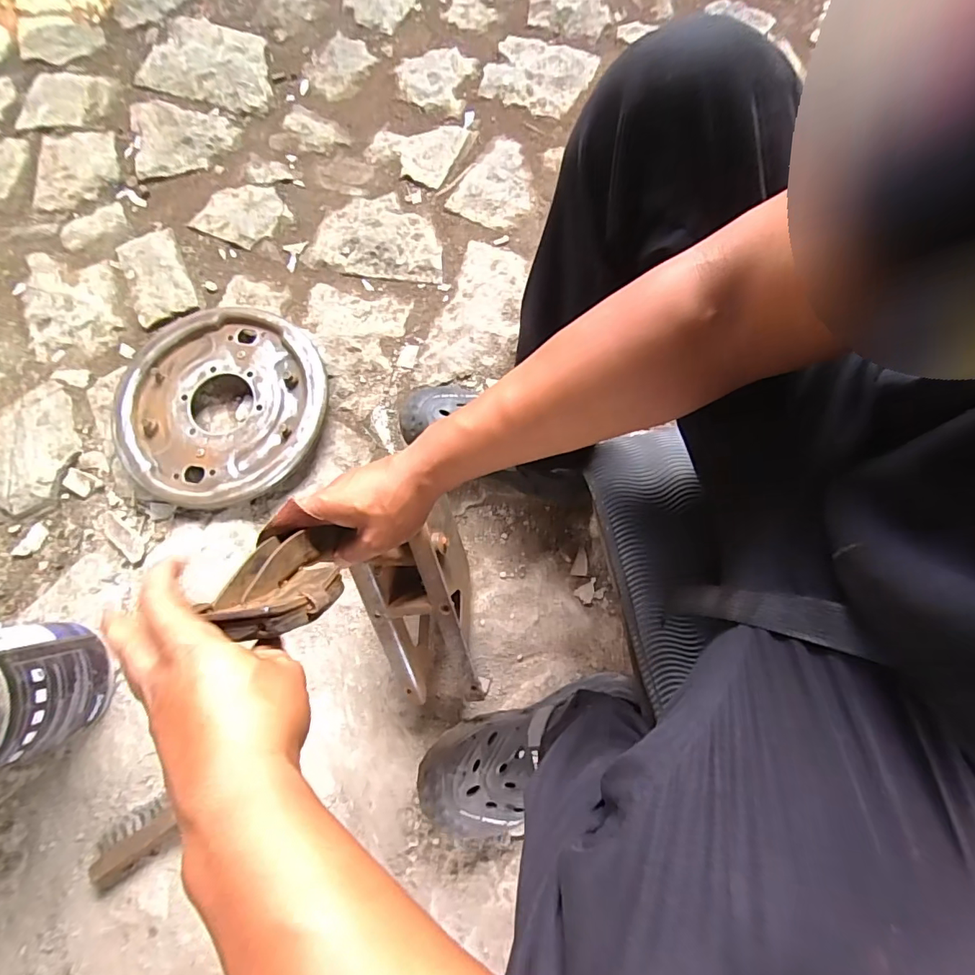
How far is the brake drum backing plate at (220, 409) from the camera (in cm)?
71.5
